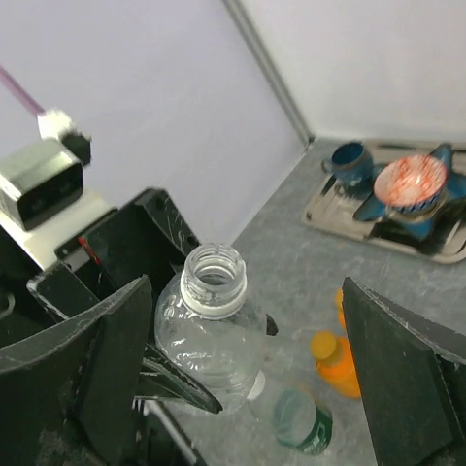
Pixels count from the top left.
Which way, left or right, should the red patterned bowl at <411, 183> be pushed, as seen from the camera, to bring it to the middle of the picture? Left
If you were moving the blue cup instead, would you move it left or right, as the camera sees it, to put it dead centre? Left
